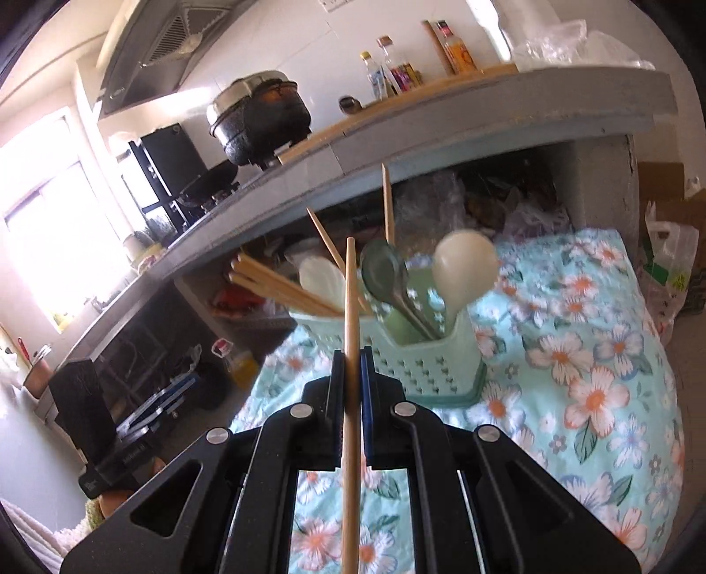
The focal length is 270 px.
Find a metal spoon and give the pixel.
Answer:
(388,283)

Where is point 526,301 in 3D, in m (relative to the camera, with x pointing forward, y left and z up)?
(0.299, -0.229, -0.012)

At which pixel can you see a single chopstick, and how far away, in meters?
(351, 353), 0.116 meters

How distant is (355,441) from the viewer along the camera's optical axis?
0.309 feet

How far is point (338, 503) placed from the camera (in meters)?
0.221

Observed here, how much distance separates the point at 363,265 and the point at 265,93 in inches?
23.75

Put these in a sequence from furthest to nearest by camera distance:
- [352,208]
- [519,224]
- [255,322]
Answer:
[255,322] → [352,208] → [519,224]

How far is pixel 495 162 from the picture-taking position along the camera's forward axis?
0.598 meters

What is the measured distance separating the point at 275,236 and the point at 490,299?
1.222 m

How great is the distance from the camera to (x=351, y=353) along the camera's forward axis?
0.116 m

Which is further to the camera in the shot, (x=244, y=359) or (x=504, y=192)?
(x=244, y=359)

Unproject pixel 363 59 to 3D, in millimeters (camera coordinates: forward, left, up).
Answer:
(634, -43, 744)

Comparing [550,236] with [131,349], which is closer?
[550,236]

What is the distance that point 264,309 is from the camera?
996 mm

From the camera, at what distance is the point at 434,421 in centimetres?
7.2

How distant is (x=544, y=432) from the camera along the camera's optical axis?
0.557 ft

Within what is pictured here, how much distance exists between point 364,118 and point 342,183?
0.383 feet

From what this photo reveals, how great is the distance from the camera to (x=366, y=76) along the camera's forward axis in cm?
71.0

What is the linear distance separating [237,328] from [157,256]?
55.2 cm
